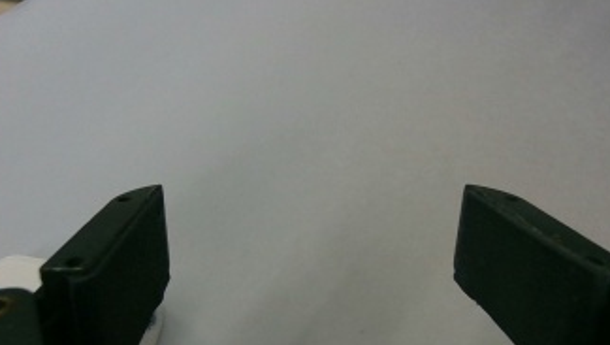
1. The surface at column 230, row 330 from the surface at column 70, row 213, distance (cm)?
It comes to 10.8 centimeters.
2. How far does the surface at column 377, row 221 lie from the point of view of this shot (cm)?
Roughly 19.6 centimeters.
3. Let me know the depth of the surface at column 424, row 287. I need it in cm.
About 17.7 centimeters.
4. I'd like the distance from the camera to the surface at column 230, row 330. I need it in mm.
169 millimeters from the camera.
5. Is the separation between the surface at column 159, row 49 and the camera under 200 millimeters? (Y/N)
N
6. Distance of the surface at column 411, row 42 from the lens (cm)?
Somewhere near 27.4 centimeters.
